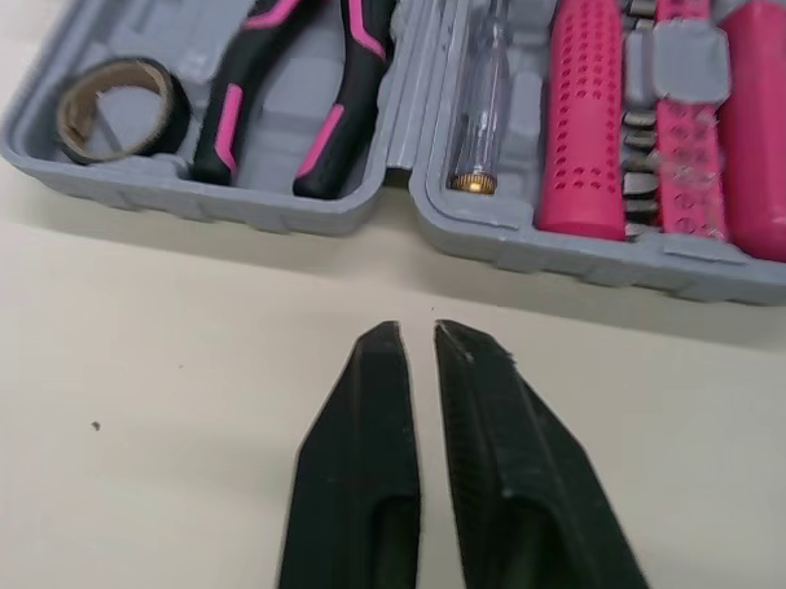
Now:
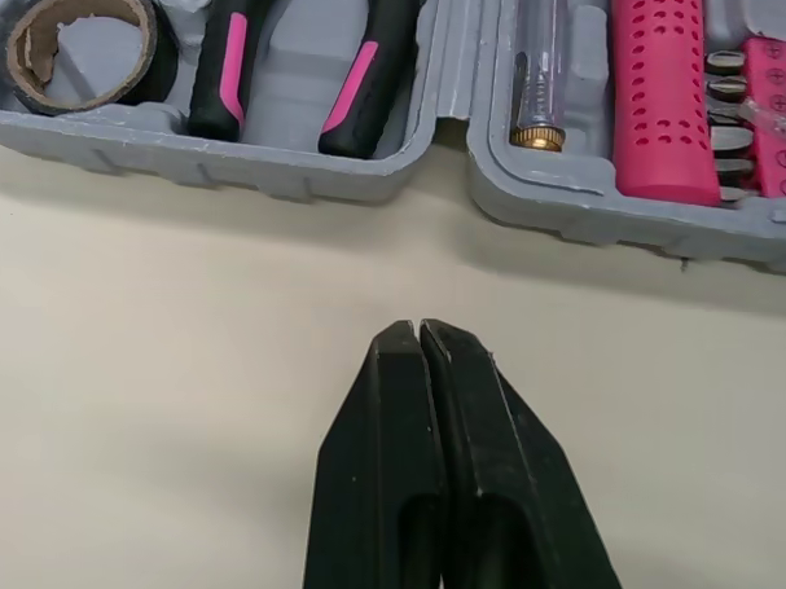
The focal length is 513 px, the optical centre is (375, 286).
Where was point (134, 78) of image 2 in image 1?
[151, 134]
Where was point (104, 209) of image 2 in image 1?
[123, 238]
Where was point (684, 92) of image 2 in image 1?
[598, 145]
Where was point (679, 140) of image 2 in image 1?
[590, 185]
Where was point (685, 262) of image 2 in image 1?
[604, 287]
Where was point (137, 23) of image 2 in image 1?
[158, 92]
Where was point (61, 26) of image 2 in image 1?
[99, 94]
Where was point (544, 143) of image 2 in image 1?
[478, 187]
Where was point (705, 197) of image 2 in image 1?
[610, 232]
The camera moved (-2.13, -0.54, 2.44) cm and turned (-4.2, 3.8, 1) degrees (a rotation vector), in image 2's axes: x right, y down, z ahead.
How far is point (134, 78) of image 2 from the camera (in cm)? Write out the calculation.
Same point in image 1: (151, 134)
Lens distortion: small
Without the rotation = (151, 134) rotated by (4.2, -3.8, -1) degrees = (100, 91)
Parallax in x = 100 − 134 = -34 px
Pixels from centre = 100 − 375 = -275 px
Depth = (focal length × move right − pixels from centre × move ahead) / parallax = (513 × (-2.13) − (-275) × 2.44) / (-34) = (-1092.69 − (-671)) / (-34) = -421.69 / (-34) = 12.4 cm
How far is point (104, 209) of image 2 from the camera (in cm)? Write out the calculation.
Same point in image 1: (123, 238)
Lens distortion: small
Without the rotation = (123, 238) rotated by (4.2, -3.8, -1) degrees = (75, 202)
Parallax in x = 75 − 104 = -29 px
Pixels from centre = 75 − 375 = -300 px
Depth = (focal length × move right − pixels from centre × move ahead) / parallax = (513 × (-2.13) − (-300) × 2.44) / (-29) = (-1092.69 − (-732)) / (-29) = -360.69 / (-29) = 12.4 cm
